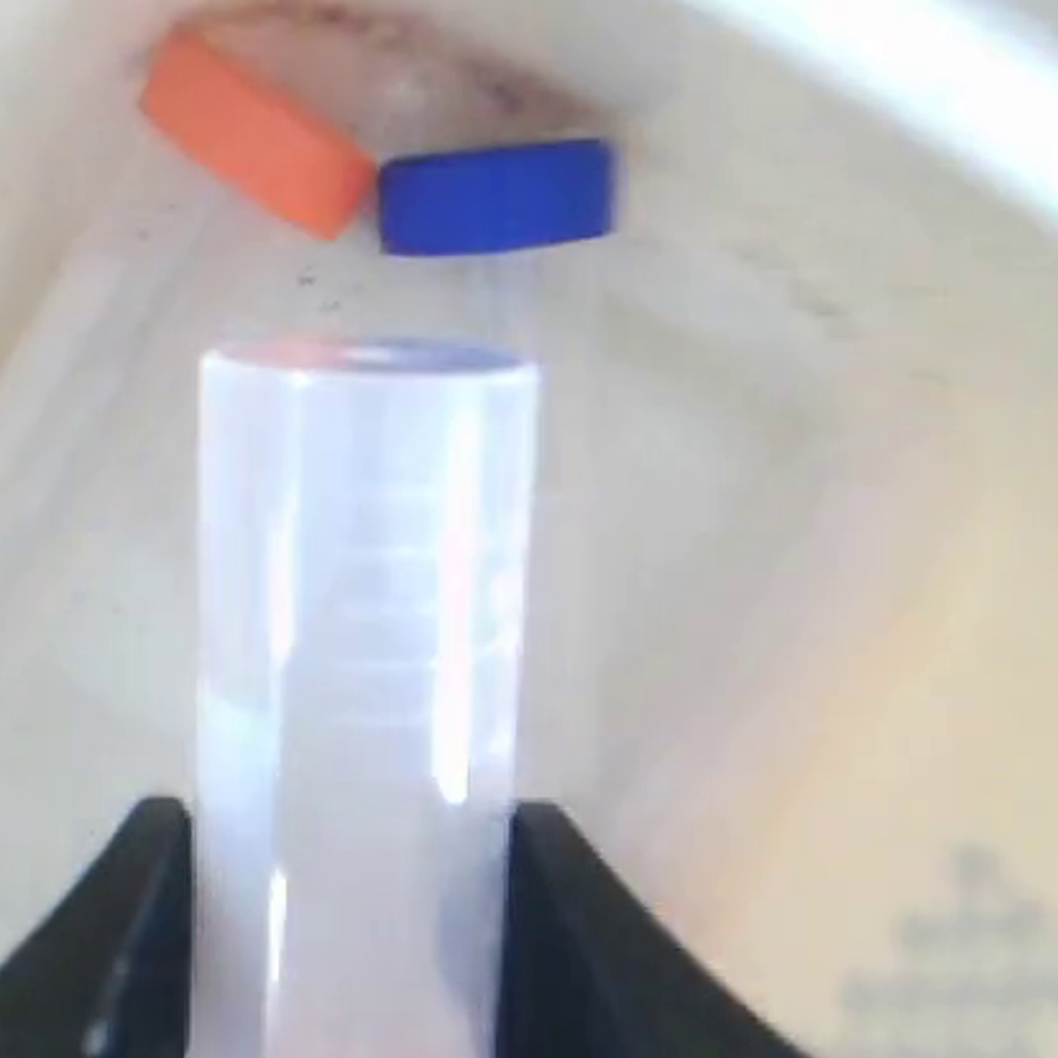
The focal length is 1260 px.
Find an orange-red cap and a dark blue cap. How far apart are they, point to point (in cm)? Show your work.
Orange-red cap: pixel (256, 129), depth ≈ 16.7 cm
Dark blue cap: pixel (499, 198), depth ≈ 17.2 cm
Difference across the image ≈ 3.4 cm
Depth difference = 17.2 - 16.7 = 0.5 cm
Total distance = √(difference across the image² + depth difference²) = √(3.4² + 0.5²) = 3.4 cm
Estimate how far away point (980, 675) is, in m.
0.228
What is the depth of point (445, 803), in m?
0.103
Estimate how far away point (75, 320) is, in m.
0.203
